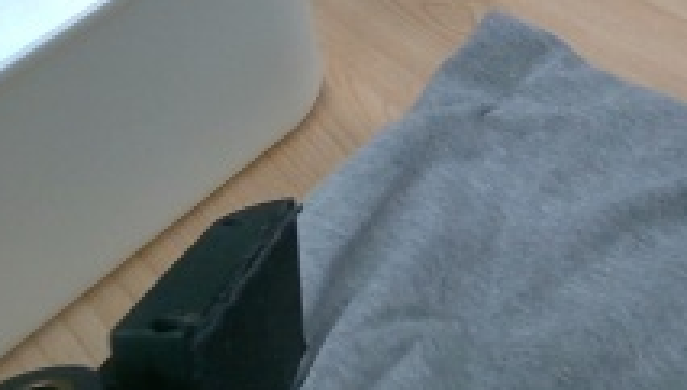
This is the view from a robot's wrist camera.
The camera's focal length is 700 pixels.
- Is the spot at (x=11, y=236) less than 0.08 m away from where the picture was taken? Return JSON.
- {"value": false}
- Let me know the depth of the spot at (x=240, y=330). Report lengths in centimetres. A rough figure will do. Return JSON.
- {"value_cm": 8}
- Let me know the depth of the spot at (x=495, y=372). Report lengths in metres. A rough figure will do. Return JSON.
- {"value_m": 0.17}
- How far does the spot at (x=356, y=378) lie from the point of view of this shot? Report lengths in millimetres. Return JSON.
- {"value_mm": 160}
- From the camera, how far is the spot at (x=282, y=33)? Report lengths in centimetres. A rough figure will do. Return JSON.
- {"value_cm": 23}
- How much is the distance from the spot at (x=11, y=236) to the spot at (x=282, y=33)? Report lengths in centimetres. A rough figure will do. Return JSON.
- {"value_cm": 10}
